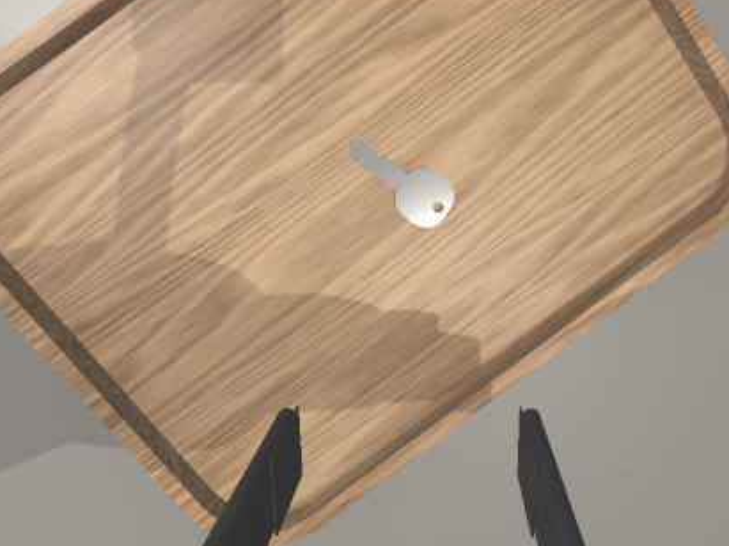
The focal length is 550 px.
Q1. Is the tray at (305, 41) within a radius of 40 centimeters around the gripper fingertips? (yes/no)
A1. Yes.

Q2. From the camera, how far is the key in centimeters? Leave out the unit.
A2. 20.6

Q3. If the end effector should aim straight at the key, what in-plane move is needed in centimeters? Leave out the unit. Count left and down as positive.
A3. 0.2, -7.4

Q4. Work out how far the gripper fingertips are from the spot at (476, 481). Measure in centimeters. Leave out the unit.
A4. 7.2

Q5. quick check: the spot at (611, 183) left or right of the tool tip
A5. right

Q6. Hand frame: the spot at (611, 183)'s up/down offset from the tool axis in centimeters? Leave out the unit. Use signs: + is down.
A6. -7.4

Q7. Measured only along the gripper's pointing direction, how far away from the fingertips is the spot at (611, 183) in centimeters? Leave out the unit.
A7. 6.3

